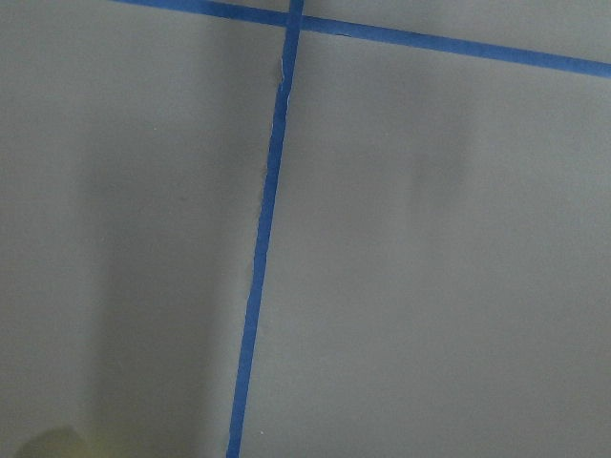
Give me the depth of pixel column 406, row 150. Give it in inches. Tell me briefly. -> The estimated depth of pixel column 406, row 150 from the camera is 12.9 inches.
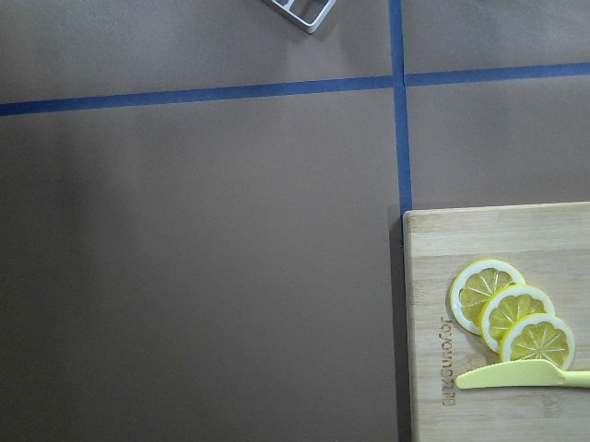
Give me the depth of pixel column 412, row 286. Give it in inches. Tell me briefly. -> The estimated depth of pixel column 412, row 286 from the camera is 13.1 inches.
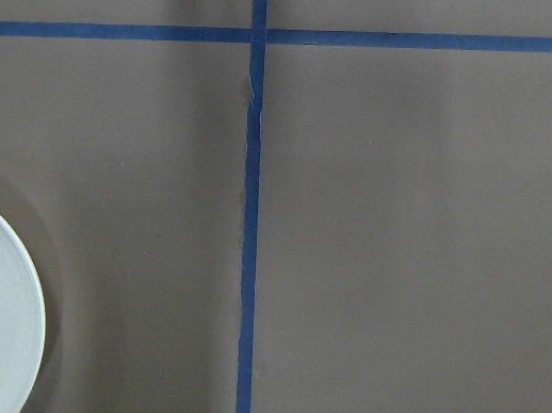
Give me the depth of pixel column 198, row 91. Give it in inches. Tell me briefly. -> The estimated depth of pixel column 198, row 91 from the camera is 13.1 inches.
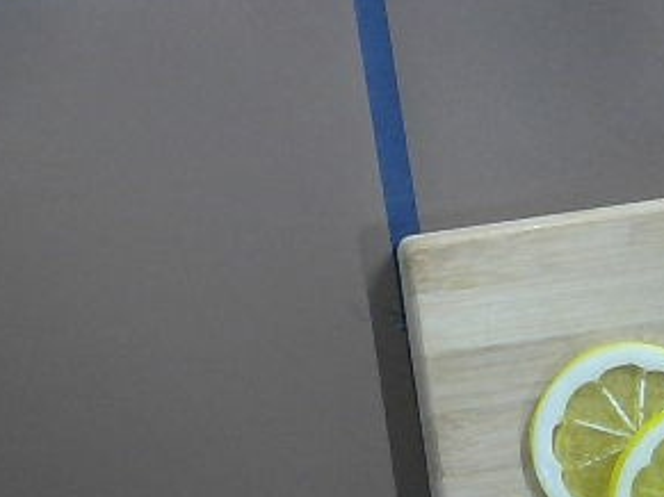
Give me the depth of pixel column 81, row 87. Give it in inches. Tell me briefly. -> The estimated depth of pixel column 81, row 87 from the camera is 13.2 inches.
